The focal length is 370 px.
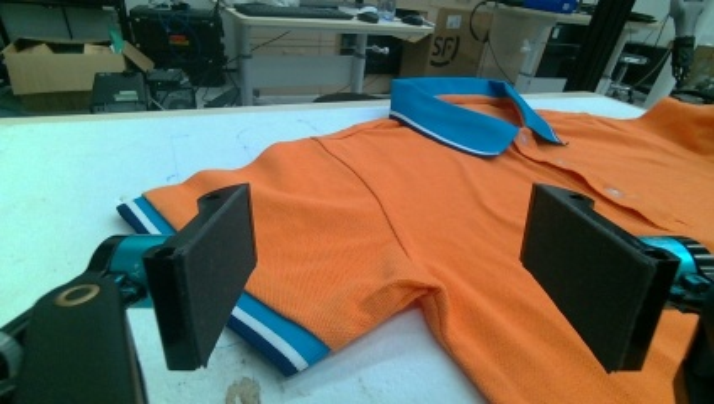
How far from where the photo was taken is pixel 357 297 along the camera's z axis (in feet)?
0.526

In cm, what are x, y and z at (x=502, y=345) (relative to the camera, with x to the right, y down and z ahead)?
(6.3, 6.3, 15.8)

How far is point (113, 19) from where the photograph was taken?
6.801 feet

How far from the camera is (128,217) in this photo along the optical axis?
20.0 centimetres

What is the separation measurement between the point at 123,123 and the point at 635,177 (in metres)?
0.454

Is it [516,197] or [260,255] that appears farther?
[516,197]

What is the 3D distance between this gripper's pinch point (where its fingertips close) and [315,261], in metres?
0.086

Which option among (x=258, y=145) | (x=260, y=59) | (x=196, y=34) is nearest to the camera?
(x=258, y=145)

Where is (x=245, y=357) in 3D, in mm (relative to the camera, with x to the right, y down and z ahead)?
(-43, 60, 141)

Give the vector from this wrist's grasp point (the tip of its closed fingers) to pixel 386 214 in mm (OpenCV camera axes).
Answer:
(9, 1, 121)

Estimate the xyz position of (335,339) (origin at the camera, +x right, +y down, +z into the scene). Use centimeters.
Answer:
(-0.8, 5.5, 14.5)

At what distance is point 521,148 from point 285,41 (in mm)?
1729

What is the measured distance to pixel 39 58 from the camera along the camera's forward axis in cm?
163.6

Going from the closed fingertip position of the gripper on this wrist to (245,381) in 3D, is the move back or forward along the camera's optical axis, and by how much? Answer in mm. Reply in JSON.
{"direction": "forward", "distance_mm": 20}

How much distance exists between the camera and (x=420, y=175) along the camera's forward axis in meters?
0.288

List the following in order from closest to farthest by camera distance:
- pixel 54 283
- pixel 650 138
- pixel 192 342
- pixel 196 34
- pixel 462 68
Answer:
pixel 192 342
pixel 54 283
pixel 650 138
pixel 196 34
pixel 462 68

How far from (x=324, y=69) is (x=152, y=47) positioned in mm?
1101

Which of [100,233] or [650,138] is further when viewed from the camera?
[650,138]

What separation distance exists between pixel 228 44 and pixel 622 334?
103.28 inches

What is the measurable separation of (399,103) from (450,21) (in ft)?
7.511

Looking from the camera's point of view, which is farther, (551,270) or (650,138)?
(650,138)

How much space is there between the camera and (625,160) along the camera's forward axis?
36.0cm

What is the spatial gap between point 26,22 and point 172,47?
70.0 cm

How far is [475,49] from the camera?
250.6 centimetres

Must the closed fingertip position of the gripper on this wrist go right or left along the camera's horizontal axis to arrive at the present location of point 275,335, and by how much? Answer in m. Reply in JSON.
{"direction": "left", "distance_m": 0.042}

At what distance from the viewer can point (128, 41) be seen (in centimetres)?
206.1

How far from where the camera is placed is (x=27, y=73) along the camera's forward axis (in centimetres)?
163.4
